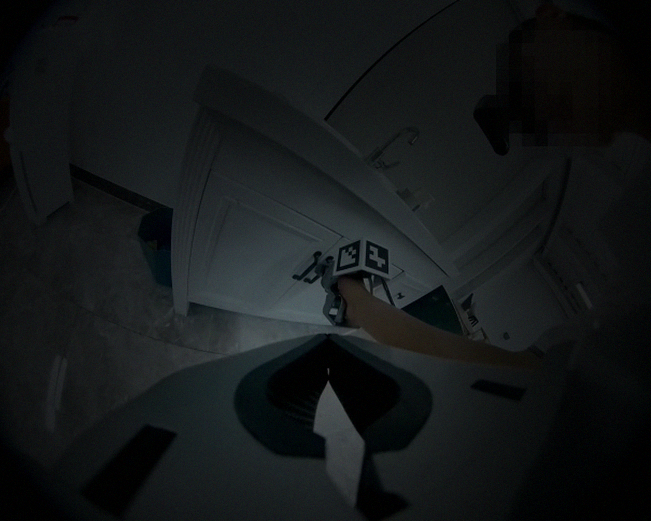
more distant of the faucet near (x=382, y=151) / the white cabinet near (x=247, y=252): the faucet
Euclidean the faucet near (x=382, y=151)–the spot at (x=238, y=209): 24.9 inches
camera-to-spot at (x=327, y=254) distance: 16.0 inches
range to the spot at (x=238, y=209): 10.6 inches
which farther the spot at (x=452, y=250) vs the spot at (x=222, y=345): the spot at (x=452, y=250)
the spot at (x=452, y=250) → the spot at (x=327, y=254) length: 63.6 inches
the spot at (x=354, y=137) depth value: 27.2 inches
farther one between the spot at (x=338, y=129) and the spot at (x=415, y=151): the spot at (x=415, y=151)
